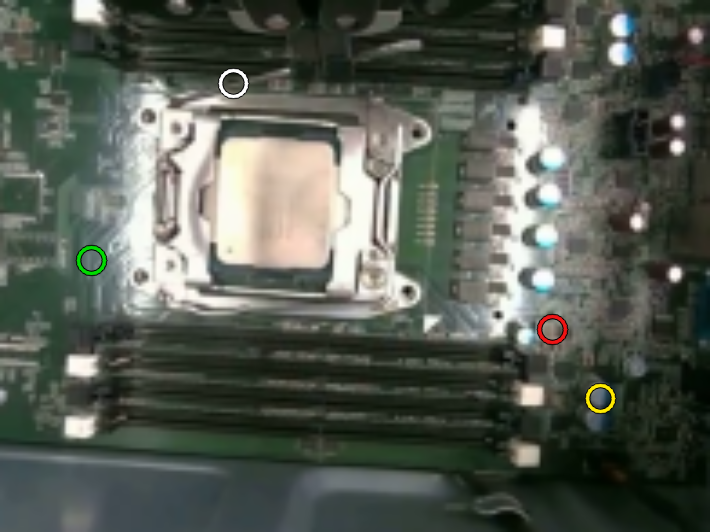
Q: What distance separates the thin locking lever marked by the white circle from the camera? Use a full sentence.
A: The camera's distance to the thin locking lever marked by the white circle comes out to 19.3 centimetres.
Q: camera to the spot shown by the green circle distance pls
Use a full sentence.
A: The image puts the spot shown by the green circle at a depth of 19.8 centimetres.
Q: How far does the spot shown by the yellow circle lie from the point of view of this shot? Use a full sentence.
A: The depth at the spot shown by the yellow circle is 18.7 centimetres.
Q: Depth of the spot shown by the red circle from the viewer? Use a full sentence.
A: In this image, the depth of the spot shown by the red circle is roughly 19.4 centimetres.
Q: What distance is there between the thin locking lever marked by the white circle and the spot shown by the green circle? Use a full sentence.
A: The estimated distance from the spot shown by the green circle to the thin locking lever marked by the white circle is 8.0 centimetres.
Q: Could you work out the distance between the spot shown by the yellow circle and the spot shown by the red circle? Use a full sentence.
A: The spot shown by the yellow circle and the spot shown by the red circle are 2.8 centimetres apart.
